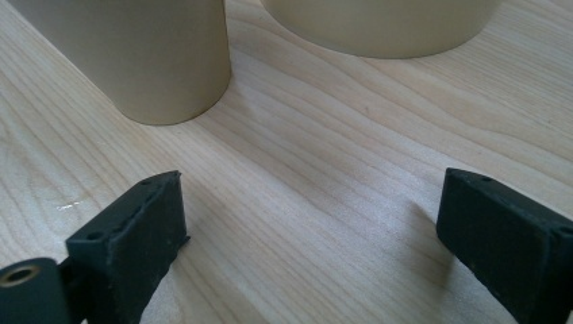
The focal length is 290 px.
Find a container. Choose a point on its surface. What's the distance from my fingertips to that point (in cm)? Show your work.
Where the fingertips would meet: at (309, 178), depth ≈ 11.2 cm
Container: at (377, 23), depth ≈ 12.2 cm
Ahead = object depth − fingertip depth = 12.2 − 11.2 = 1.0 cm
Right of the fingertips ≈ 2.9 cm
Down from the fingertips ≈ -6.4 cm
Distance = √(ahead² + right² + down²) = √(1.0² + 2.9² + (-6.4)²) = 7.1 cm
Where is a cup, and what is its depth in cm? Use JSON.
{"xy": [152, 57], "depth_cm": 8.9}
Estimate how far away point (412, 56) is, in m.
0.136
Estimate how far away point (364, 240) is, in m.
0.098
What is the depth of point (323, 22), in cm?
13.1
